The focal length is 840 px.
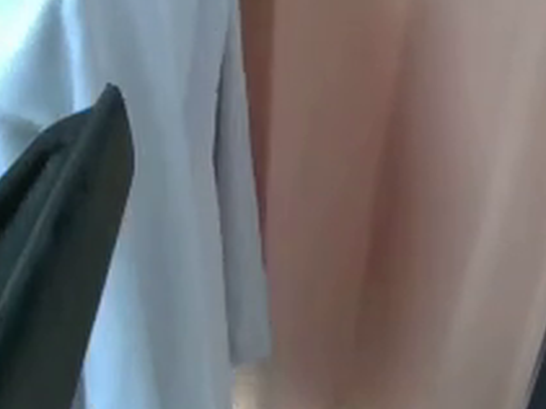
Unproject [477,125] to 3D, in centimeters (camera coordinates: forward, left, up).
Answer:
(77.1, -19.2, 7.4)

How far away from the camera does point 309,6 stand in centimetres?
69.6

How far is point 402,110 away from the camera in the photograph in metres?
0.76

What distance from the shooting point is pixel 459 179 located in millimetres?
816

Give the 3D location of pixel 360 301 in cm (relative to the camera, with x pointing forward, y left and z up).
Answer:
(93.3, -9.9, -10.7)

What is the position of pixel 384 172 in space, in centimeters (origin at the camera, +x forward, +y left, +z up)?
(81.1, -10.9, 3.2)

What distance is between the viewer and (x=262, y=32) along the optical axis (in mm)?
720

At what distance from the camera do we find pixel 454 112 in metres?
0.76

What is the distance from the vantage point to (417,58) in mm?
726

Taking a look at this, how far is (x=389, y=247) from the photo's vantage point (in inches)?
34.50

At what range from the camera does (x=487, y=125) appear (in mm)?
770

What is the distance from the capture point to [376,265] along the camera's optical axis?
89.6cm
